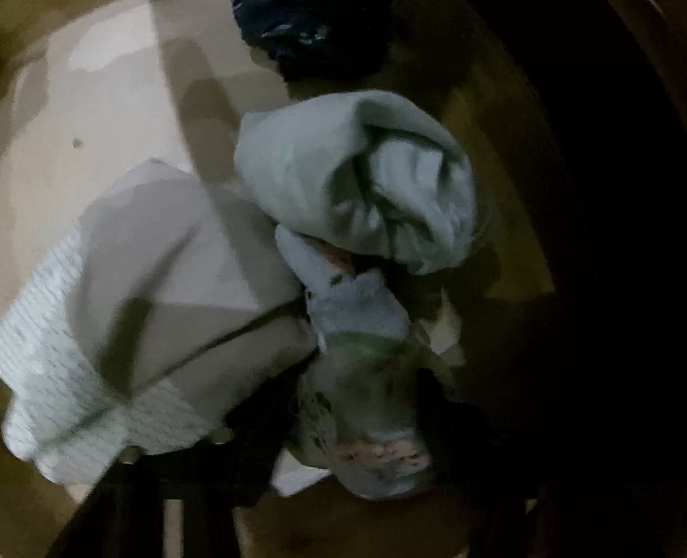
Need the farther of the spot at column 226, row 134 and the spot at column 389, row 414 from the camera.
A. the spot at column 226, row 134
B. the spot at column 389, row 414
A
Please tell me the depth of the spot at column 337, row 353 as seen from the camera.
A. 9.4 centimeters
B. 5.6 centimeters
A
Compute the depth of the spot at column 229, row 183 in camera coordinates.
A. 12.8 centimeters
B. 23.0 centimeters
A
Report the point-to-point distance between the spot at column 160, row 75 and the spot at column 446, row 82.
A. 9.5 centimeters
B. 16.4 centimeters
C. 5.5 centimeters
B
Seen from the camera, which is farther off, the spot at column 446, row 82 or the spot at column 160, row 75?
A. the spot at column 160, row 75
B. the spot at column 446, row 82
B
